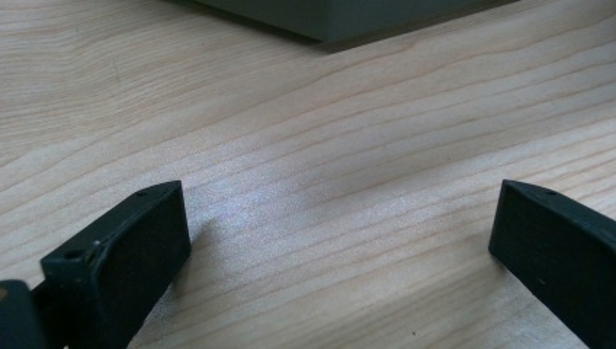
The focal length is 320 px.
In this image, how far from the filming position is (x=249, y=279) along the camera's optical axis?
11.8 cm

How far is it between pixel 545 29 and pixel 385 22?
0.092 m

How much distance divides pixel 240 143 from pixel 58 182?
0.079 metres

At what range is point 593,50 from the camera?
0.547 feet

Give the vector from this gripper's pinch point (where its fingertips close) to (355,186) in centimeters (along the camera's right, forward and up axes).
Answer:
(1.0, 2.1, 0.2)

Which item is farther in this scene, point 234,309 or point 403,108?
point 403,108

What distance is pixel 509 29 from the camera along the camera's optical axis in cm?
17.5

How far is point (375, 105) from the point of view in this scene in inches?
5.96

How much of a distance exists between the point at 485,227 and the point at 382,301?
5.2 cm

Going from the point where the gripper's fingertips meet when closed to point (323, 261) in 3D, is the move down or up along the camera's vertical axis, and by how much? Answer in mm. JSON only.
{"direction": "down", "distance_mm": 26}

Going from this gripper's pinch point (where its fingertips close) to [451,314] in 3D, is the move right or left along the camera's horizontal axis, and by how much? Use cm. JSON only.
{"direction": "right", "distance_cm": 4.2}

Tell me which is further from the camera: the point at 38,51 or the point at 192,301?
the point at 38,51

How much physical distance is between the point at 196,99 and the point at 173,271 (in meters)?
0.096

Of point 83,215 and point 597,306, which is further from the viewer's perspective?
point 83,215

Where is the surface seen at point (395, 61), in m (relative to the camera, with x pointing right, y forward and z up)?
(0.046, 0.166, 0.059)

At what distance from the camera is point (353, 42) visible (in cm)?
17.2

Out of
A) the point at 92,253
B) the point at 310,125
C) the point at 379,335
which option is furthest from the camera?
the point at 310,125

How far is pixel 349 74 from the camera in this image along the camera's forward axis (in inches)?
6.38

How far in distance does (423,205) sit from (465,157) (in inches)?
1.21

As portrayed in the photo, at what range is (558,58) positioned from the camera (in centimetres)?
16.4

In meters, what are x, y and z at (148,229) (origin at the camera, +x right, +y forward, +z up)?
(-0.038, 0.075, -0.013)

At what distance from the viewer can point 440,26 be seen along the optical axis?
0.177 metres

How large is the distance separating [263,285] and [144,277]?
52 mm

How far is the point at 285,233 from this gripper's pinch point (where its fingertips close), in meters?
0.028

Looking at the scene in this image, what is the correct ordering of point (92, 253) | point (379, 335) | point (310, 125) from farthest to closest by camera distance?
point (310, 125) > point (379, 335) > point (92, 253)

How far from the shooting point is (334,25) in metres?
0.156

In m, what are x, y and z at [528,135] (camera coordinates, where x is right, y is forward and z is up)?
(0.101, 0.144, 0.018)
